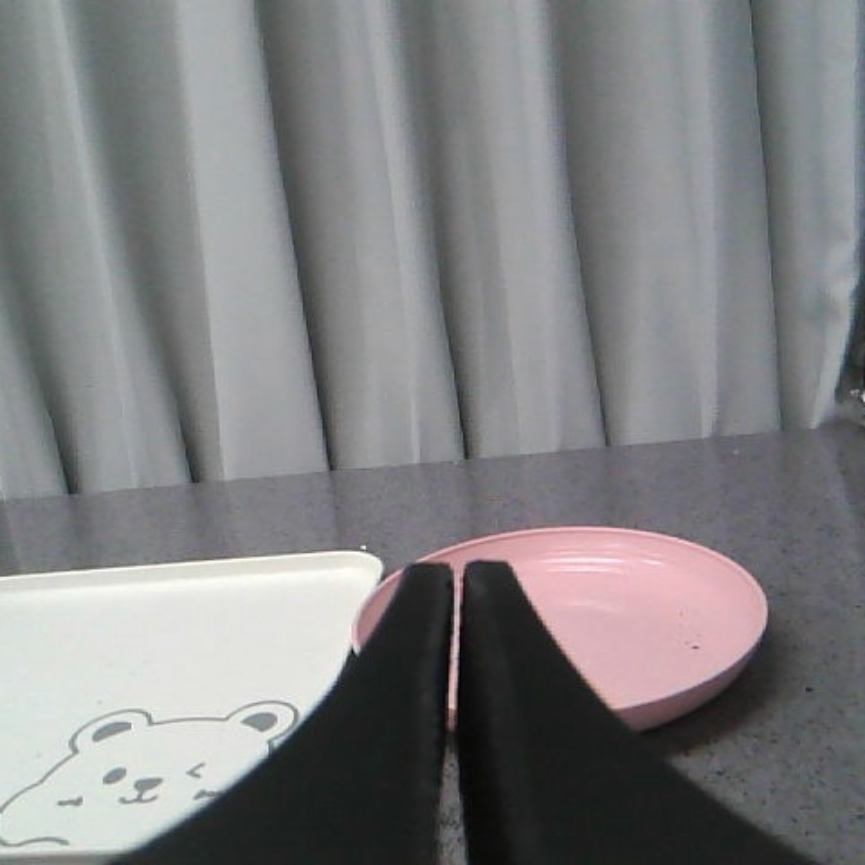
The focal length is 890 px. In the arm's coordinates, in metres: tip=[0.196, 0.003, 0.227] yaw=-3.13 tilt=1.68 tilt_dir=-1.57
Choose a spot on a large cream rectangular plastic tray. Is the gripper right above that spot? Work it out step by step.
Large cream rectangular plastic tray: at (69, 710)
Where the gripper would land: below the image
Gap right in the image ≈ -0.206 m
Gap up in the image ≈ 0.276 m
Image right, in the arm's axes = (cos(yaw), sin(yaw)) = (cos(-3.13), sin(-3.13)) = (-1.000, -0.012)
Image up, in the arm's axes = (-sin(yaw), cos(yaw)) = (0.012, -1.000)
Move = gap right · image right + gap up · image up = -0.206 · (-1.000, -0.012) + 0.276 · (0.012, -1.000) = (0.209, -0.274) m
New position = tip + move = (0.196, 0.003) + (0.209, -0.274) = (0.405, -0.271) m
Length of the move = √(0.209² + (-0.274)²) = 0.345 m
Lined up (within 0.02 m)? 0.345 ≥ 0.02, so no
